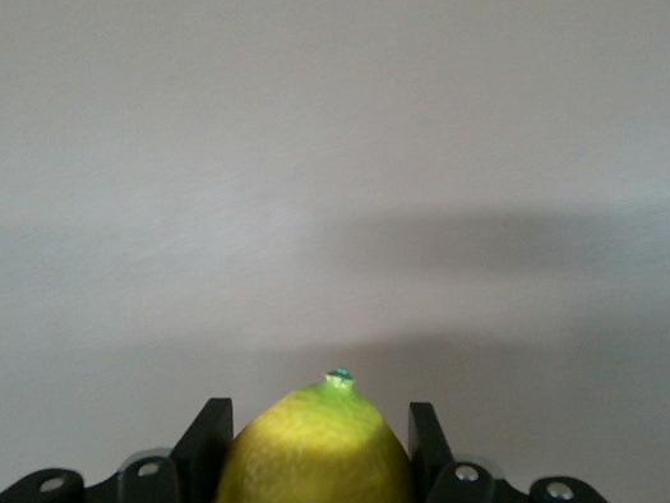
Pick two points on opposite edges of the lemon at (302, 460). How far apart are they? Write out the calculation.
True size ≈ 4.9 cm
Endpoints: (225, 460), (407, 460)
Apparent size = 407 - 225 = 182 px
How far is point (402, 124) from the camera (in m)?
0.247
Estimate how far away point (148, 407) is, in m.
0.257
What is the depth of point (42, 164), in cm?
25.4
